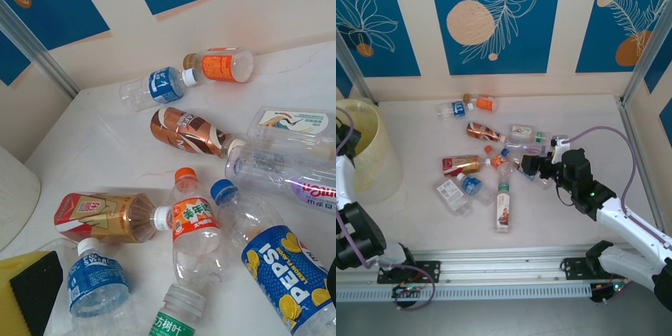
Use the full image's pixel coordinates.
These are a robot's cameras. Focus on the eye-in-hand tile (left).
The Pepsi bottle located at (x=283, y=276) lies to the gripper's right.
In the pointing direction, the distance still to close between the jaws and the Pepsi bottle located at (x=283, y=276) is 3.7 inches.
